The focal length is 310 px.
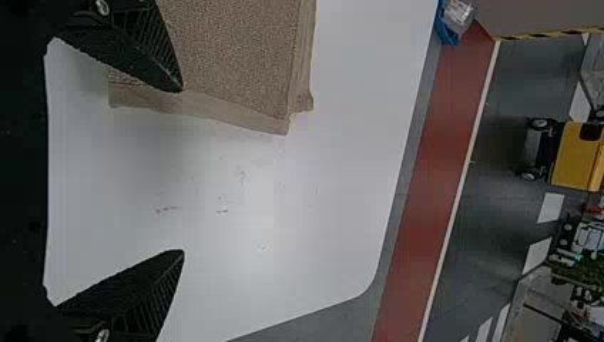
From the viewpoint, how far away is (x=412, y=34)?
398mm

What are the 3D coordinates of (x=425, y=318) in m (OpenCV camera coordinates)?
(1.092, 1.371, 2.830)

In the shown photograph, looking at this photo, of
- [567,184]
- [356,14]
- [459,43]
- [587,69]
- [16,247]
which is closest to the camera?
[16,247]

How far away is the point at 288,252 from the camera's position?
33.6 centimetres

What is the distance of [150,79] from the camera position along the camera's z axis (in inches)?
6.23

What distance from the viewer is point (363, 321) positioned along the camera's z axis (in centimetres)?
210.7

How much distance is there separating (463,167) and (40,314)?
2.953m

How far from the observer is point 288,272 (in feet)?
1.123

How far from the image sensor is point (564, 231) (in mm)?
7232

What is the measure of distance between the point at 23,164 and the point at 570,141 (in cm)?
448.2

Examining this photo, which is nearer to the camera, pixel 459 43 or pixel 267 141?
pixel 267 141

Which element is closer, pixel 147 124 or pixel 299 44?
pixel 147 124

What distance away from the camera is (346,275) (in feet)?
1.366

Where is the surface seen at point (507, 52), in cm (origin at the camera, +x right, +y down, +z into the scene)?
(183.7, -107.4, 279.8)

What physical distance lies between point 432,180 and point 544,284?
20.919 ft

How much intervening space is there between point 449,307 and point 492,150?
1669 millimetres

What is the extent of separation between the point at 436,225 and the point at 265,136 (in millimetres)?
2581

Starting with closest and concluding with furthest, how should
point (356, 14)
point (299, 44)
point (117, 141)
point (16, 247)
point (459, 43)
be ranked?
point (16, 247), point (117, 141), point (299, 44), point (356, 14), point (459, 43)

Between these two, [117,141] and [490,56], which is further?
[490,56]

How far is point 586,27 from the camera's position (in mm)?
2013

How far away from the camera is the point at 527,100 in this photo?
3.514 metres

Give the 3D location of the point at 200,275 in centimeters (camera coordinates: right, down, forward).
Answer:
(-9.3, 9.3, 27.1)

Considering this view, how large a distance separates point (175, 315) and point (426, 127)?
2.092 meters
